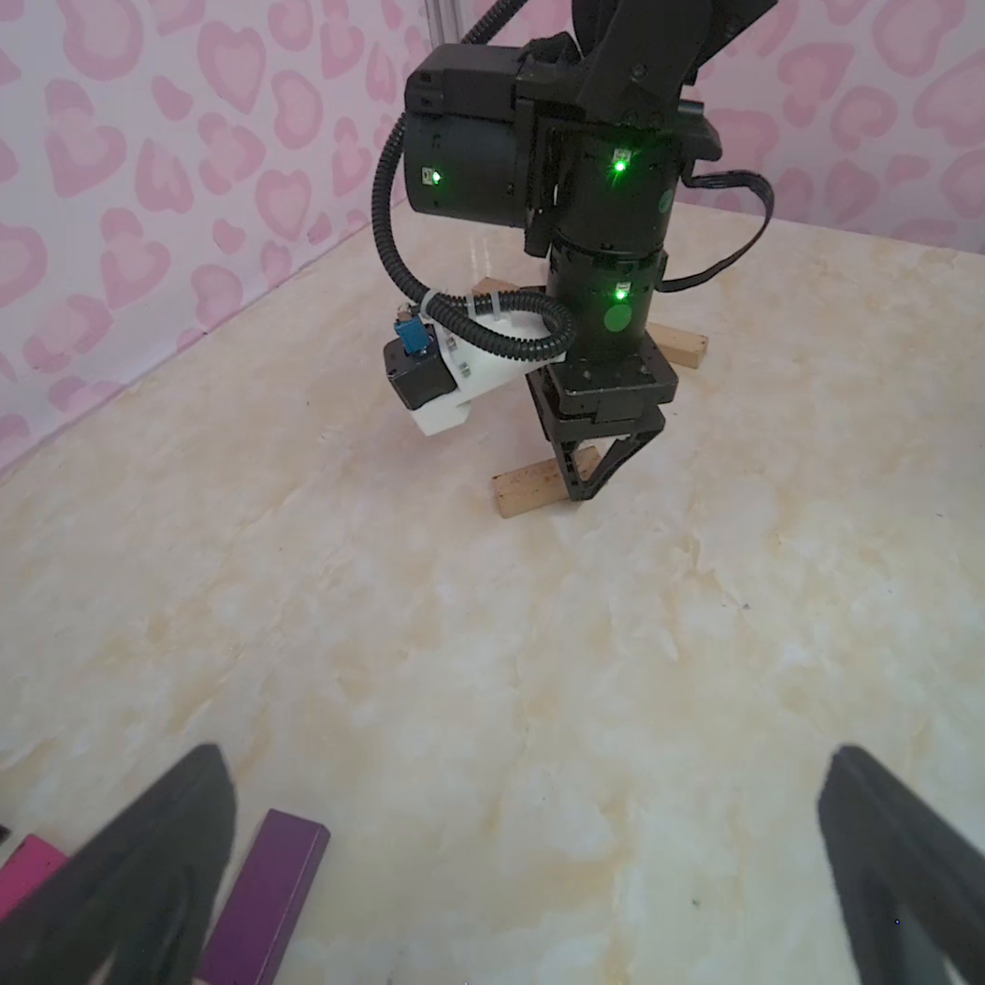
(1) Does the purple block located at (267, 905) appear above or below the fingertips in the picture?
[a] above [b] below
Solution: [b] below
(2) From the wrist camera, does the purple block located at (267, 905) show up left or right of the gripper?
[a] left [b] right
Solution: [a] left
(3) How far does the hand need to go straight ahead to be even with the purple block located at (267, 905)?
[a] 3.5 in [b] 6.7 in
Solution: [a] 3.5 in
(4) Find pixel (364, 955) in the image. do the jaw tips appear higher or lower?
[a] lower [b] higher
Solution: [b] higher
